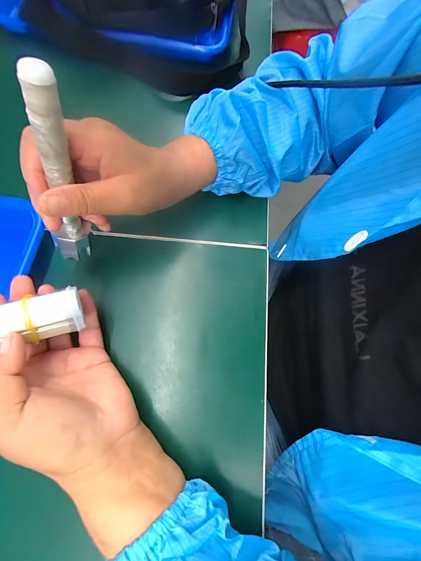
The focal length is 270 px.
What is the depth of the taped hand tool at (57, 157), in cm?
18.7
